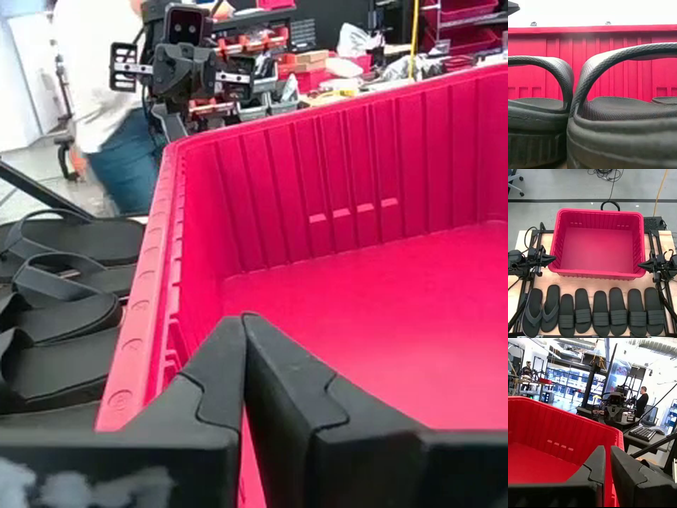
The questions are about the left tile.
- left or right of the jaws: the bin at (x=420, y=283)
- Right.
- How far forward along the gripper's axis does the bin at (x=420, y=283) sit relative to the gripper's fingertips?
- 29.8 cm.
